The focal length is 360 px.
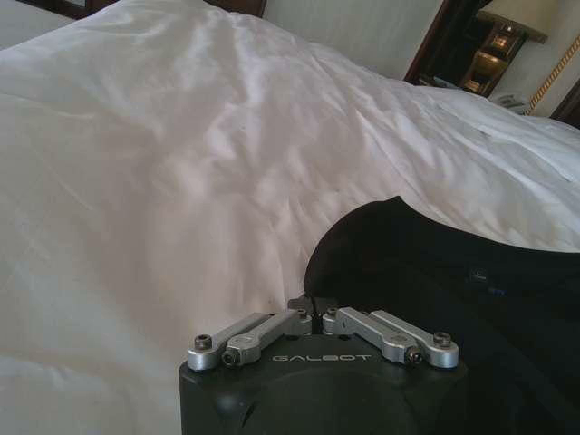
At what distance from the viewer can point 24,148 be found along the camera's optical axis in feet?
0.659

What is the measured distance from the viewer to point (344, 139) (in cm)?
51.2

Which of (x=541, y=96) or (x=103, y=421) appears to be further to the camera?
(x=541, y=96)

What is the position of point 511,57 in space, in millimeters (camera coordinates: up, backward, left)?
(1041, -2229, -1395)

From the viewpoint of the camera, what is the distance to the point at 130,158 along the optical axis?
267 millimetres

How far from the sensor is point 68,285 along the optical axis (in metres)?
0.154

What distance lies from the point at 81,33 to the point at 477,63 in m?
2.433

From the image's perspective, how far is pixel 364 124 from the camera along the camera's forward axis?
60.3cm

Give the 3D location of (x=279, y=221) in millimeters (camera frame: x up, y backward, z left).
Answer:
(1, -284, 9)

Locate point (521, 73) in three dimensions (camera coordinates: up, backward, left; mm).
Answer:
(934, -2219, -1451)

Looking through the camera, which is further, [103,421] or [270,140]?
[270,140]

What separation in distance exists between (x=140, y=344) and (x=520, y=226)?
1.706ft

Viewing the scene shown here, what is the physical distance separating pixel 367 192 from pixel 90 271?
0.304 m

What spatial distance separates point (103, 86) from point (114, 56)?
0.082 meters

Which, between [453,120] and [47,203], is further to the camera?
[453,120]

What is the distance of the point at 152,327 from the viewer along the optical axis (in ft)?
0.548

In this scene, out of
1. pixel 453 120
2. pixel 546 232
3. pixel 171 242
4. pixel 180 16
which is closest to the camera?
pixel 171 242

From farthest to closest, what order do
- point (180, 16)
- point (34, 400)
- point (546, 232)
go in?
point (180, 16) > point (546, 232) > point (34, 400)

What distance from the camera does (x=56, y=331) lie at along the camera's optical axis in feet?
0.452

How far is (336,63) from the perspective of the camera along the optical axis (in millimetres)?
1098

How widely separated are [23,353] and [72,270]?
0.140 ft

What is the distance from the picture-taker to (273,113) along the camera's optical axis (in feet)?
1.523

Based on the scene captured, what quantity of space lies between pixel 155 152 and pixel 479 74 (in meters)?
2.496
